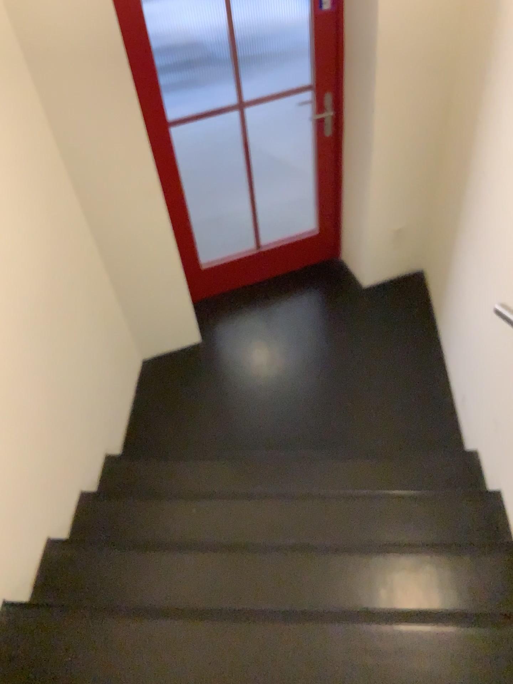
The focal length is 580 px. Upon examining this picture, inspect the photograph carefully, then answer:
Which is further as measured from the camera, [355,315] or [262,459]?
[355,315]

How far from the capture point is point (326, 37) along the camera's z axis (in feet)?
8.47

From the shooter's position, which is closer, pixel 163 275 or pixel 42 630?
pixel 42 630

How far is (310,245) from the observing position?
3543 millimetres

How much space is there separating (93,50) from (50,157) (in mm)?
418

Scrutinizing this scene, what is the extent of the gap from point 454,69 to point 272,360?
65.5 inches

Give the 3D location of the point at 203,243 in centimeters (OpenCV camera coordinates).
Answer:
(-38, -68, 402)

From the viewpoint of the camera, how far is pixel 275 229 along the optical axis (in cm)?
387

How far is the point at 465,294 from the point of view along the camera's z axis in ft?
8.18

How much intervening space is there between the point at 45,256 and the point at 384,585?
164cm

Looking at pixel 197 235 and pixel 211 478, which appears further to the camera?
pixel 197 235

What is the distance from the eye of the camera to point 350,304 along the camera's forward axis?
11.2 ft

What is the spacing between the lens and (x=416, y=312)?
3316 mm

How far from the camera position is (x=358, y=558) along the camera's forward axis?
6.41ft

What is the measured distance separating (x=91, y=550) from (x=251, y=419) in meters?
1.09

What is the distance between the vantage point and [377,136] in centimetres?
279

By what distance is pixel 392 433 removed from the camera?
2.74 metres

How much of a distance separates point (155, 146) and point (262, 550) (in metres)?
1.72

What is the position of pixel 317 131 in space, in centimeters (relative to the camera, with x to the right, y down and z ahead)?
(31, -108, 297)

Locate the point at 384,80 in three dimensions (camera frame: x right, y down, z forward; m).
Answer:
(0.57, -1.16, 2.58)

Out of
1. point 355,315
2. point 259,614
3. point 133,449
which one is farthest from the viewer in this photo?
point 355,315

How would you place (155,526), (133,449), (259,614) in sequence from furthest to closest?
1. (133,449)
2. (155,526)
3. (259,614)

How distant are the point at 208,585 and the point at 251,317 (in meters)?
1.80
